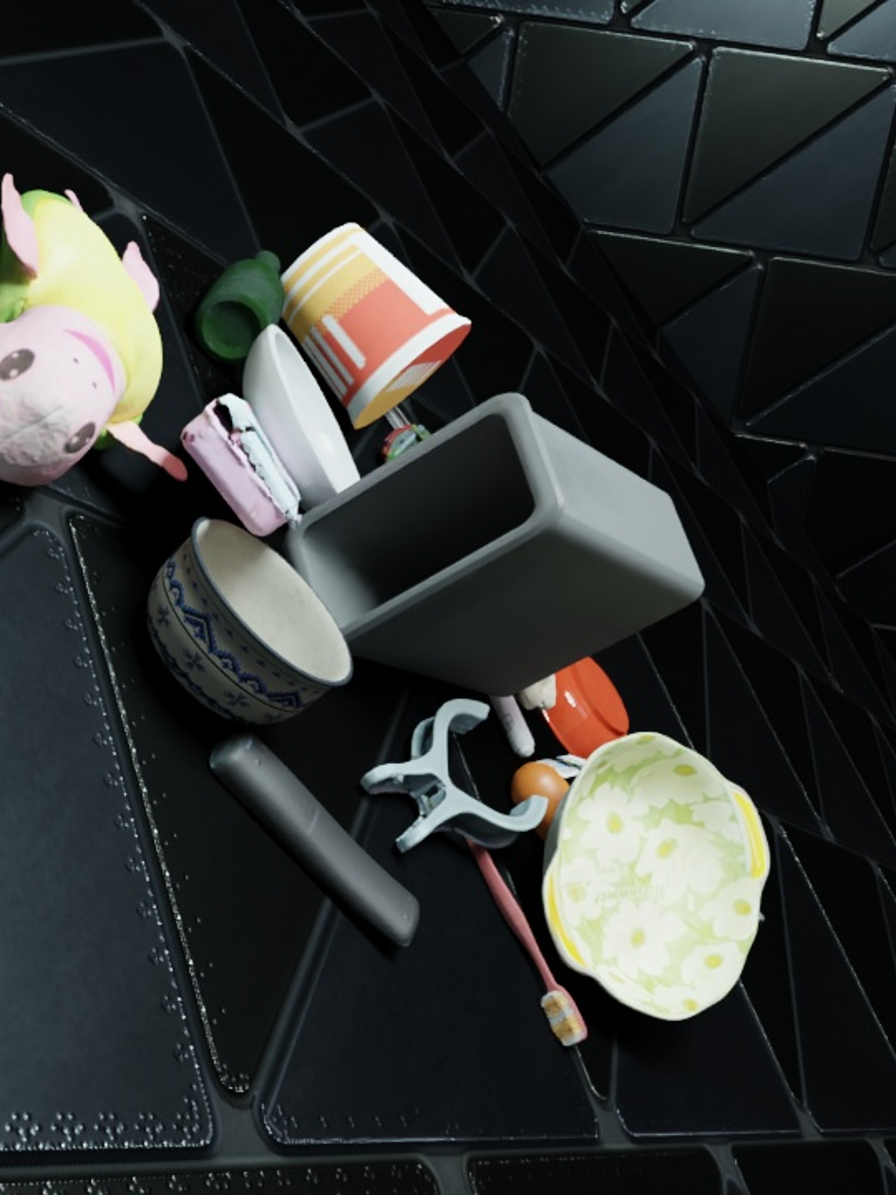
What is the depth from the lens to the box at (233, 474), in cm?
88.9
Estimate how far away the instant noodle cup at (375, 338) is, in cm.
122.6
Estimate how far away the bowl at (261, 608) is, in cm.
80.8
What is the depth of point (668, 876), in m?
1.009
